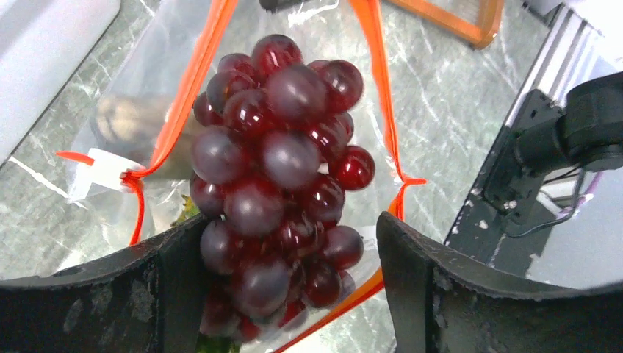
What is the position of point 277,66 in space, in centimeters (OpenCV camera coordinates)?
(-1.2, -4.1, 11.8)

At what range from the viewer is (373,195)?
36.7cm

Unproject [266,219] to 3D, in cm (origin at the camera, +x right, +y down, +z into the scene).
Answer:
(-1.5, 1.4, 10.6)

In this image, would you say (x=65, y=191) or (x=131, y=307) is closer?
(x=131, y=307)

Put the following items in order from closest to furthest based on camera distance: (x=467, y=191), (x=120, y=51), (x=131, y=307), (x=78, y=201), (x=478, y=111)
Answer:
(x=131, y=307), (x=78, y=201), (x=120, y=51), (x=467, y=191), (x=478, y=111)

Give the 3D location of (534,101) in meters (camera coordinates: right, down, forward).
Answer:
(0.318, -0.110, 0.446)

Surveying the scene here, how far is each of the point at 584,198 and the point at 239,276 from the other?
0.52 meters

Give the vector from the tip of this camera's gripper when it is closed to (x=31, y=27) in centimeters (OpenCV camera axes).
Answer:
(-20.2, -13.0, 8.5)

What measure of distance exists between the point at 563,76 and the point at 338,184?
0.54 metres

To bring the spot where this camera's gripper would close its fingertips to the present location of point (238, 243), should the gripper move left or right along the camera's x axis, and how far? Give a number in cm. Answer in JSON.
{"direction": "left", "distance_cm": 1.9}

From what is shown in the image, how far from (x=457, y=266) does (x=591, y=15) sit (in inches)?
26.28

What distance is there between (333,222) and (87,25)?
0.32 meters

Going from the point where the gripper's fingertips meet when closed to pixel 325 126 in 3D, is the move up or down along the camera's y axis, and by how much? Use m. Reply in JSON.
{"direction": "up", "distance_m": 0.037}

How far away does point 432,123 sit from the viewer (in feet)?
1.34

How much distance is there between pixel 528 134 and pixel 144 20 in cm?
47.9

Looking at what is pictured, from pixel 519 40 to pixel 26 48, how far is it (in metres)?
0.60

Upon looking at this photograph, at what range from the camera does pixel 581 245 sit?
42.0 cm

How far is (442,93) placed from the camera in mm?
422

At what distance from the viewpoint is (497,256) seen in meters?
0.39

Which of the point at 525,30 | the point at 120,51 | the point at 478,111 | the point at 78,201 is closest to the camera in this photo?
the point at 78,201

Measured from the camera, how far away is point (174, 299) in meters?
0.10

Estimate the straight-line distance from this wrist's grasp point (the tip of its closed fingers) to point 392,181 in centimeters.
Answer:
25.0

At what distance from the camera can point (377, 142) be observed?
1.253ft

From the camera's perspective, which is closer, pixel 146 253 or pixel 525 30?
pixel 146 253

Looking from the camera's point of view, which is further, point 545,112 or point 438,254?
point 545,112

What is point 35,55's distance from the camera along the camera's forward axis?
9.94 inches

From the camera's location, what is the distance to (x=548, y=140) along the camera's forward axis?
1.218ft
